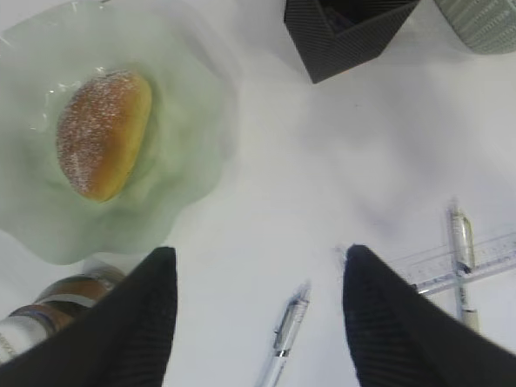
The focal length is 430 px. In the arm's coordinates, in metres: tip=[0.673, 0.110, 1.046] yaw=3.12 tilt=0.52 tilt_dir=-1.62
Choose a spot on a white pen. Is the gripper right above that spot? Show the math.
White pen: pixel (289, 328)
Spot straight below the gripper: (251, 244)
Offset right in the image ≈ 0.034 m
Offset up in the image ≈ -0.069 m
Image right, in the arm's axes = (cos(yaw), sin(yaw)) = (cos(3.12), sin(3.12)) = (-1.000, 0.022)
Image up, in the arm's axes = (-sin(yaw), cos(yaw)) = (-0.022, -1.000)
Move = offset right × image right + offset up × image up = 0.034 × (-1.000, 0.022) + (-0.069) × (-0.022, -1.000) = (-0.032, 0.070) m
Target = tip + move = (0.673, 0.110) + (-0.032, 0.070) = (0.641, 0.180) m
Length of the move = √((-0.032)² + 0.070²) = 0.077 m
Lined up (within 0.02 m)? 0.077 ≥ 0.02, so no
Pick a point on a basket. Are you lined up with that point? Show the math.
Basket: pixel (484, 19)
Spot straight below the gripper: (251, 244)
Offset right in the image ≈ 0.194 m
Offset up in the image ≈ 0.191 m
Image right, in the arm's axes = (cos(yaw), sin(yaw)) = (cos(3.12), sin(3.12)) = (-1.000, 0.022)
Image up, in the arm's axes = (-sin(yaw), cos(yaw)) = (-0.022, -1.000)
Move = offset right × image right + offset up × image up = 0.194 × (-1.000, 0.022) + 0.191 × (-0.022, -1.000) = (-0.198, -0.187) m
Target = tip + move = (0.673, 0.110) + (-0.198, -0.187) = (0.475, -0.077) m
Length of the move = √((-0.198)² + (-0.187)²) = 0.272 m
Lined up (within 0.02 m)? 0.272 ≥ 0.02, so no
